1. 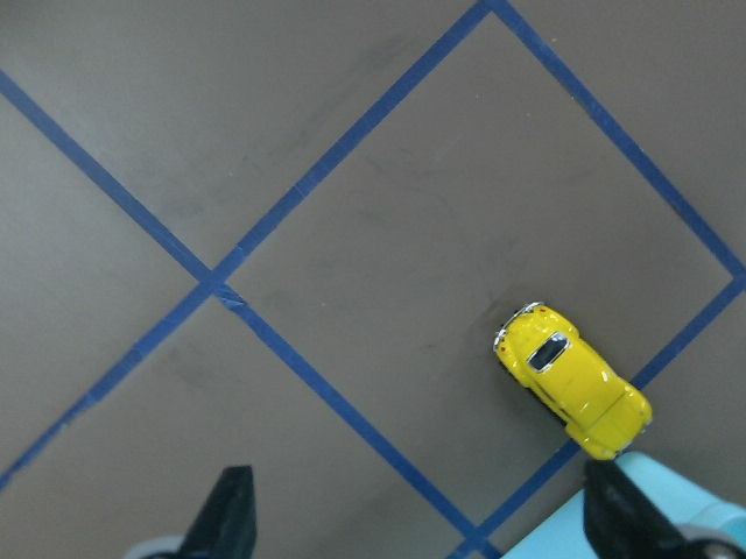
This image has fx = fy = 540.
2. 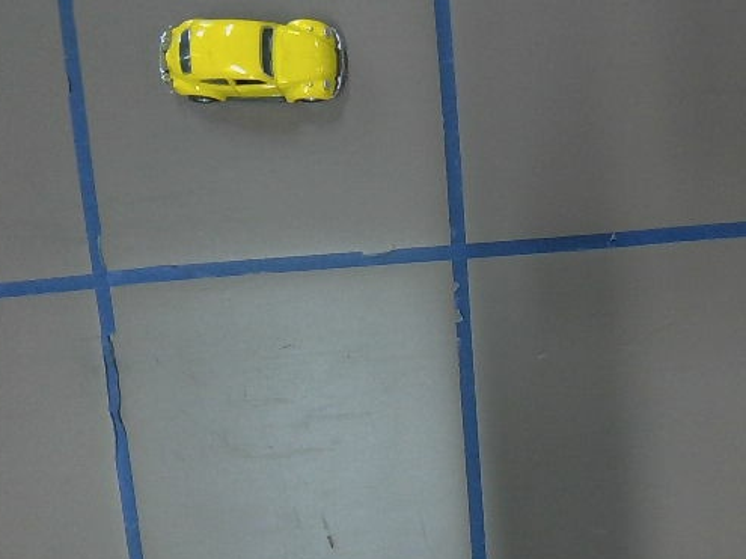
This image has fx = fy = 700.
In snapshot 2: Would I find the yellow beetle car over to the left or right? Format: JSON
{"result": "left"}
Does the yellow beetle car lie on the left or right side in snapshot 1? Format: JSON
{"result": "right"}
